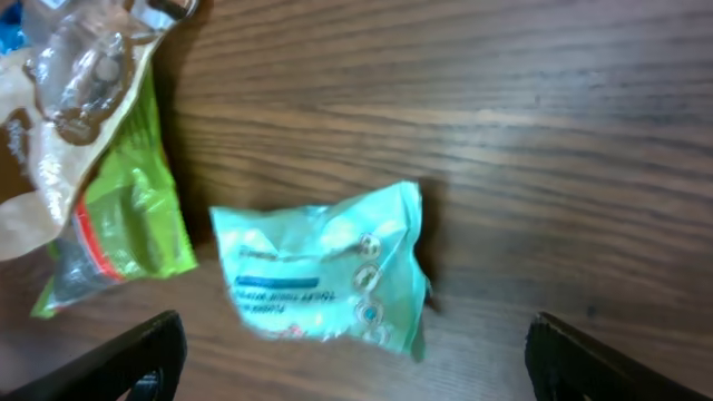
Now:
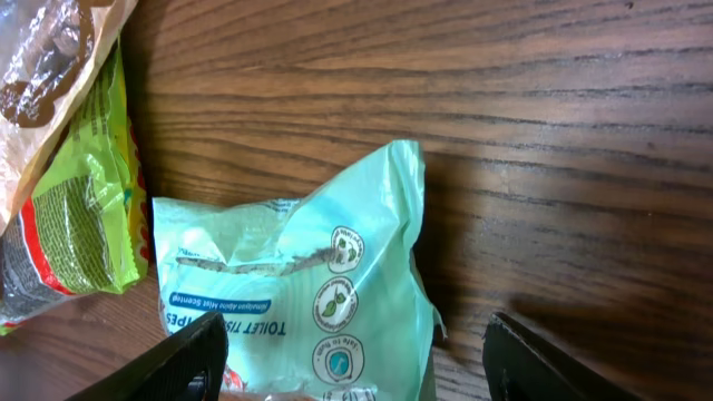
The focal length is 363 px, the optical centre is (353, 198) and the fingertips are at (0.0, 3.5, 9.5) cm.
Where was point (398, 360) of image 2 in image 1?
[404, 309]
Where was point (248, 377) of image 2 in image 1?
[308, 327]
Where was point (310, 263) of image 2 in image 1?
[344, 254]
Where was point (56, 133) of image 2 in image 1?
[104, 149]
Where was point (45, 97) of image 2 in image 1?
[93, 120]
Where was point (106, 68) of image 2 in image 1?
[141, 92]
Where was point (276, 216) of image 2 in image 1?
[308, 219]
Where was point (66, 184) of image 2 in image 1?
[116, 192]
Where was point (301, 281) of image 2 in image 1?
[340, 265]
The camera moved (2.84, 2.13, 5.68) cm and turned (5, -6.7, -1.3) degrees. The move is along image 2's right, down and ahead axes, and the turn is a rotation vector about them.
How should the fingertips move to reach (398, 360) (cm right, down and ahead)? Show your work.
In image 1: (404, 309)
Lens distortion: small
With the camera's turn undone = (404, 309) rotated by (-5, 6.7, 1.3) degrees = (448, 350)
Parallax in x = 448 - 398 = 50 px
Pixels from centre = 448 - 353 = 95 px
Depth = (focal length * move right - pixels from centre * move ahead) / parallax = (363 * 2.84 - 95 * 5.68) / 50 = (1030.92 - 539.6) / 50 = 491.32 / 50 = 9.8 cm
Right of the camera = (x - centre x) * depth / focal length = (398 - 353) * 9.8 / 363 = 1.2 cm
Down from the camera = (y - centre y) * depth / focal length = (360 - 198) * 9.8 / 363 = 4.4 cm
From the fingertips = (right, down, depth) - fingertips = (1.2, 4.4, 9.8) - (0.0, 3.5, 9.5) = (1.2, 0.9, 0.3) cm
Between the fingers? yes
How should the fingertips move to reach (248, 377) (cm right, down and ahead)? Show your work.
In image 1: (308, 327)
Lens distortion: small
With the camera's turn undone = (308, 327) rotated by (-5, 6.7, 1.3) degrees = (347, 362)
Parallax in x = 347 - 248 = 99 px
Pixels from centre = 347 - 353 = -6 px
Depth = (focal length * move right - pixels from centre * move ahead) / parallax = (363 * 2.84 - (-6) * 5.68) / 99 = (1030.92 - (-34.08)) / 99 = 1065 / 99 = 10.8 cm
Right of the camera = (x - centre x) * depth / focal length = (248 - 353) * 10.8 / 363 = -3.1 cm
Down from the camera = (y - centre y) * depth / focal length = (377 - 198) * 10.8 / 363 = 5.3 cm
From the fingertips = (right, down, depth) - fingertips = (-3.1, 5.3, 10.8) - (0.0, 3.5, 9.5) = (-3.1, 1.8, 1.3) cm
Between the fingers? no
